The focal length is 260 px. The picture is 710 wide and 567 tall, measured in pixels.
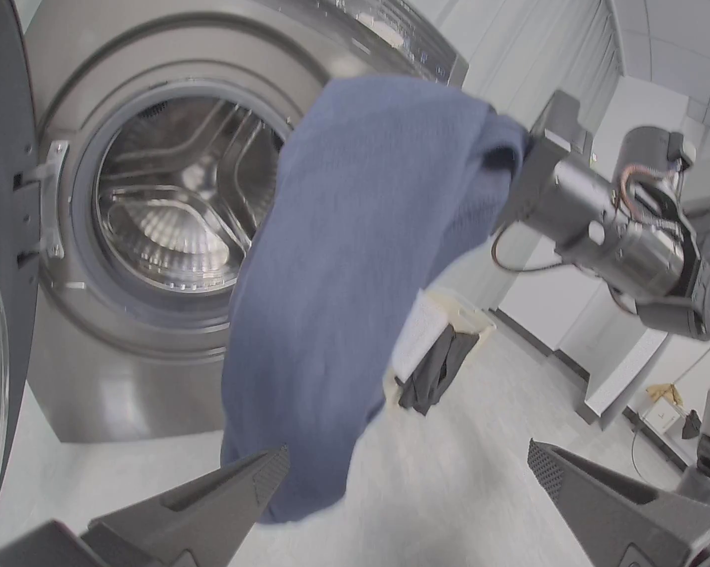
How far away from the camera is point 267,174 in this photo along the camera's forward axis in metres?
0.601

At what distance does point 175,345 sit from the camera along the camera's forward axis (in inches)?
14.22

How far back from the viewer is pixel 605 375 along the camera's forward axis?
111.5 centimetres

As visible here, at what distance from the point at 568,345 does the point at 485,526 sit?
2290 millimetres

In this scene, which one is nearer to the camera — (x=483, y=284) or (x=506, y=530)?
(x=506, y=530)

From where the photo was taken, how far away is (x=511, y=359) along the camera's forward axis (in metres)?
1.506

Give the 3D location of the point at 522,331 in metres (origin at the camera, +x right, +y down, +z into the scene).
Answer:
(1.587, 0.435, 2.102)

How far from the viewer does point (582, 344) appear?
1.818 meters

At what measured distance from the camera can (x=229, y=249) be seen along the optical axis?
0.630m

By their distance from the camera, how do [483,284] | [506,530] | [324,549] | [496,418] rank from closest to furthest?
1. [324,549]
2. [506,530]
3. [496,418]
4. [483,284]

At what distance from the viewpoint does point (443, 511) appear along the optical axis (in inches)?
18.29

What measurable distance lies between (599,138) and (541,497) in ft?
9.156

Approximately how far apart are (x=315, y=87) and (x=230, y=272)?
488 millimetres

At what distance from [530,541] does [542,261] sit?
83.65 inches

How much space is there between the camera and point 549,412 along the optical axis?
1039 mm

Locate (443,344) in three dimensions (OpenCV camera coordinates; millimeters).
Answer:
(217, 149, 601)

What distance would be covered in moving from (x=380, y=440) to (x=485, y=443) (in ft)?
1.367

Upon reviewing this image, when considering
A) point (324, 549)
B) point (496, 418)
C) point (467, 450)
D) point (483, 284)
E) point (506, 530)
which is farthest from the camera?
point (483, 284)

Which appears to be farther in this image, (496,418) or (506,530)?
(496,418)

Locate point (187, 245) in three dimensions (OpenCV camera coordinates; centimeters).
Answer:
(-38.7, -9.3, 55.9)

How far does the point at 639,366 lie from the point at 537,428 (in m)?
0.815

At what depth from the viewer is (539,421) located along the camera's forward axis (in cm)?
94.4

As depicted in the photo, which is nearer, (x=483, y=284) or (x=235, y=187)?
(x=235, y=187)
